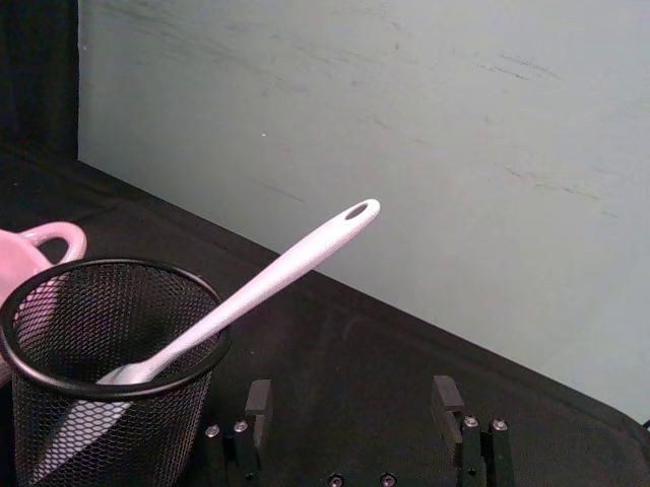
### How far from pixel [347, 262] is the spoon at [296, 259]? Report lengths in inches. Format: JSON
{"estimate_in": 24.1}

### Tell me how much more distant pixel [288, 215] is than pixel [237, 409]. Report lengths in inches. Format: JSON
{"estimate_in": 19.9}

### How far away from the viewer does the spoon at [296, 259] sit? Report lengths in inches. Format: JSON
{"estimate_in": 6.9}

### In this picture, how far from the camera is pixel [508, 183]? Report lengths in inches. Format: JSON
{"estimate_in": 25.3}

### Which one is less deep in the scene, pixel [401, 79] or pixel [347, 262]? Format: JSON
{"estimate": "pixel [401, 79]"}

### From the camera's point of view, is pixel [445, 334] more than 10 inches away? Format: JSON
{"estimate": true}

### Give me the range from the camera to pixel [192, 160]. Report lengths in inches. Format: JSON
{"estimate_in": 31.8}

